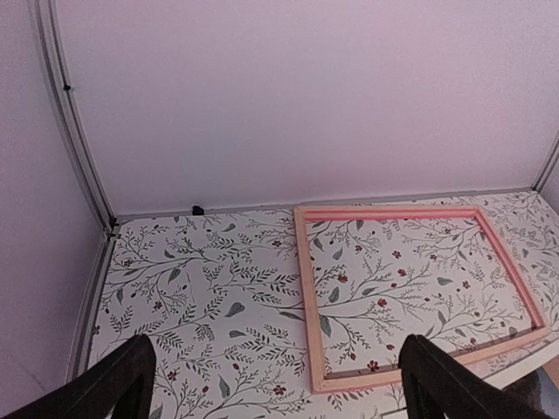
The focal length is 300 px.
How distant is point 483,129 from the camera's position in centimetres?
54.6

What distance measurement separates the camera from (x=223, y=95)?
44.7 centimetres

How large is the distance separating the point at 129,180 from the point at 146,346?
501 mm

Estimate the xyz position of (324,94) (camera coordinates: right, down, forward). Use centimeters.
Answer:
(7.9, -18.4, 46.7)

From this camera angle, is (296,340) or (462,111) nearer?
(296,340)

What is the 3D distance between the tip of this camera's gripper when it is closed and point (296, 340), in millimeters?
312

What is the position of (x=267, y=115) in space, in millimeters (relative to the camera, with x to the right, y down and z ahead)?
(-15, -149, 480)

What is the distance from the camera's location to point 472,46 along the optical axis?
419 millimetres

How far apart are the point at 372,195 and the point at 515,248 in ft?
1.164

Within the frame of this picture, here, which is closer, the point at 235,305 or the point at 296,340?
the point at 296,340

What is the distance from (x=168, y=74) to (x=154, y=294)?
0.340m

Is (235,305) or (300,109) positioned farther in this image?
(300,109)

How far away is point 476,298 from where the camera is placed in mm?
416

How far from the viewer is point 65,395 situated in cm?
5.1

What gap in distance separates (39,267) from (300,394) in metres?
0.388

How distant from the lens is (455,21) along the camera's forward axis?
388 millimetres

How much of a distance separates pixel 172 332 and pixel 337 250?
0.973 ft

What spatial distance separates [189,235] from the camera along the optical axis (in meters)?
0.516

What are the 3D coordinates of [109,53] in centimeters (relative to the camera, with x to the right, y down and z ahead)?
(-25.5, -23.2, 36.6)

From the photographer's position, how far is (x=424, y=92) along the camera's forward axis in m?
0.478

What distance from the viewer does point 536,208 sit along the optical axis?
0.606 m

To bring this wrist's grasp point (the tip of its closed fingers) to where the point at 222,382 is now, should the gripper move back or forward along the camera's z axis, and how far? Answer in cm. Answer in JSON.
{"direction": "forward", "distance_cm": 23.2}

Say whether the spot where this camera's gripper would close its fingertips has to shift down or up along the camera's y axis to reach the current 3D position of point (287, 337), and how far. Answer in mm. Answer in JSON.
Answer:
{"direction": "down", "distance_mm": 128}

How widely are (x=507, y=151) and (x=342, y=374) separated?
0.667 meters

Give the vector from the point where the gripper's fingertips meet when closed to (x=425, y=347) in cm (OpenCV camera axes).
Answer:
(4.7, -0.7, -1.5)
